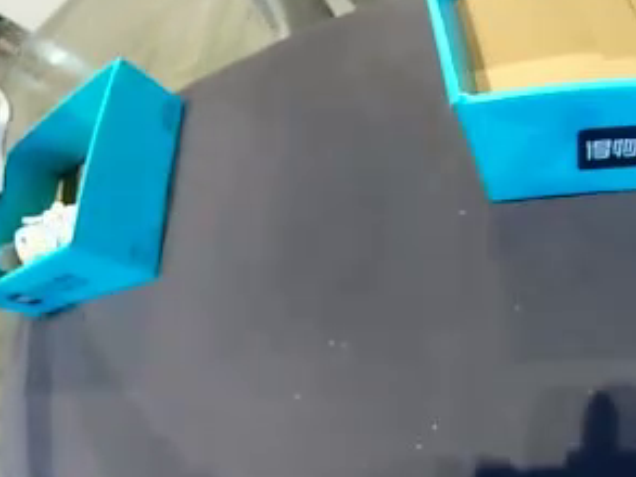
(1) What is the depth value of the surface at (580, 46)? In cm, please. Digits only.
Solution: 40.0
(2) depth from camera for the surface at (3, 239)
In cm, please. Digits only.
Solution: 69.9
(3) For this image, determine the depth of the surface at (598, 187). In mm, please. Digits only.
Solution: 337
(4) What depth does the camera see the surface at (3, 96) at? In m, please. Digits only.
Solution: 0.664
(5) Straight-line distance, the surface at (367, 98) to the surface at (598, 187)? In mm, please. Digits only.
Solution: 268
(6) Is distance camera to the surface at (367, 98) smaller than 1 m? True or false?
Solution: true
